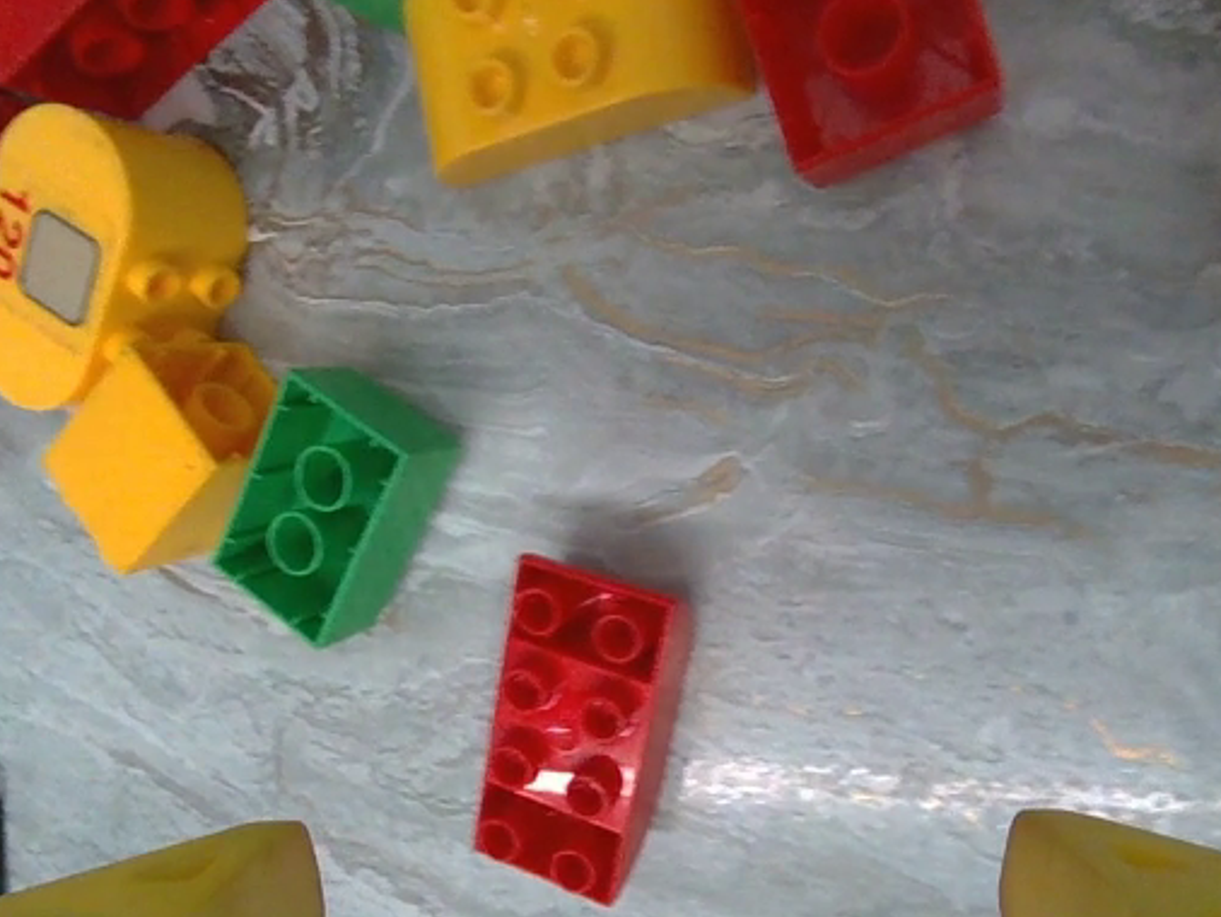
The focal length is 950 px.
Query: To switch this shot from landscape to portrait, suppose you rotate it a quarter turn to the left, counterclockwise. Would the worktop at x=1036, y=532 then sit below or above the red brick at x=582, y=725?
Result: Above.
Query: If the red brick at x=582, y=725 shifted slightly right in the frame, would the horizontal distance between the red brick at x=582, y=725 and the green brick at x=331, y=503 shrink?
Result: No.
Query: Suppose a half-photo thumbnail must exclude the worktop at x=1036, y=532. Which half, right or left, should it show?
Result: Left.
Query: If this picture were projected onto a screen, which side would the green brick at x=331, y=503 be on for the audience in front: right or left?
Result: Left.
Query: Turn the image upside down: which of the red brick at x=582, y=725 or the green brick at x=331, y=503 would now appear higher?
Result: The red brick.
